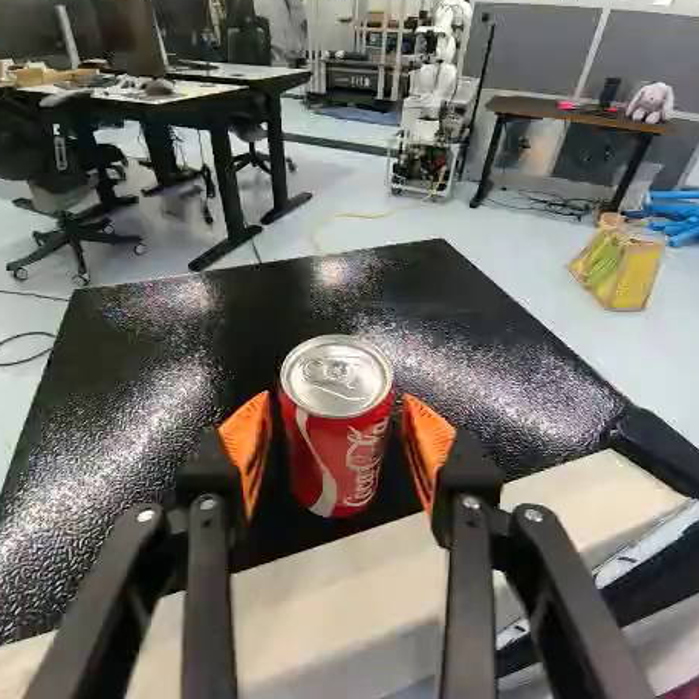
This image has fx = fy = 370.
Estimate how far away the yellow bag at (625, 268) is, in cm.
181.3
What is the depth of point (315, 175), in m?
3.190
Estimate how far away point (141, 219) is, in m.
2.418
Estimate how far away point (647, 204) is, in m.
2.591
